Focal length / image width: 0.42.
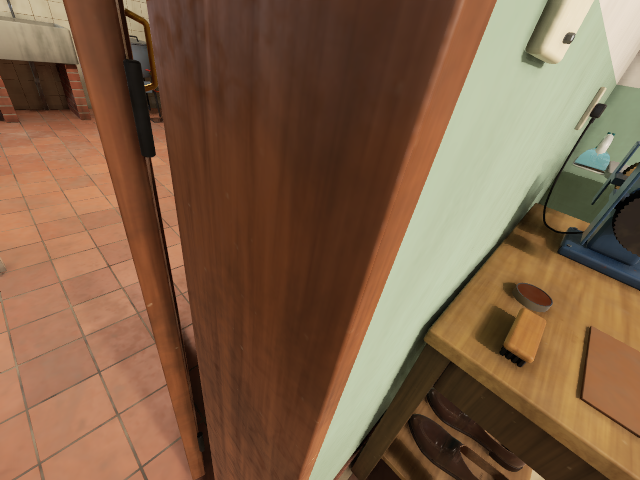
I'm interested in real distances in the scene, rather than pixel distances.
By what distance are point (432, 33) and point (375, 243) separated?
0.08m

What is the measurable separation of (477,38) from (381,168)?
0.06m

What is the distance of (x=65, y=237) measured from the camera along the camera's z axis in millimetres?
1630

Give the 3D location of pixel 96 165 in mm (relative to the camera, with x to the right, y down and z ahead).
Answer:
(-1882, -627, 2401)

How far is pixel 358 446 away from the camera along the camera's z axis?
0.93 meters

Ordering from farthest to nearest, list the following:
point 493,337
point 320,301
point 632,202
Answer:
point 632,202
point 493,337
point 320,301

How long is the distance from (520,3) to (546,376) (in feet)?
1.81

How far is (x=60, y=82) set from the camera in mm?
3319

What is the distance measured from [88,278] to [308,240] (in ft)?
5.58

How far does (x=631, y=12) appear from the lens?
45.7 cm

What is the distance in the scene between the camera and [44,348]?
110.6 centimetres

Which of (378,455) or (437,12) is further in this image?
(378,455)

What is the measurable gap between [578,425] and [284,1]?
0.61 metres

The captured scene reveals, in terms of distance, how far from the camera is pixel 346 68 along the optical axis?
119 millimetres

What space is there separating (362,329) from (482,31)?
16.5cm

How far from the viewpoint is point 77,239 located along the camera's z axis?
5.357 feet

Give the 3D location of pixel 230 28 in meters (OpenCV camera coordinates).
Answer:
(-0.050, -0.119, 0.160)

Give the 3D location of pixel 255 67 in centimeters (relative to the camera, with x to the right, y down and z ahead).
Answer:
(-3.5, -9.5, 15.6)

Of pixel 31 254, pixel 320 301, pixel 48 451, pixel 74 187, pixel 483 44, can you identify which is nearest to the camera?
pixel 483 44

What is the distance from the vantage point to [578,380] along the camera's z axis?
1.563 ft

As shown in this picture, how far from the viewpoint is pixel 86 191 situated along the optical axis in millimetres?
2053

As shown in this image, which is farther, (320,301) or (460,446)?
(460,446)

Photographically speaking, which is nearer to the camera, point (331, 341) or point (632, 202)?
point (331, 341)
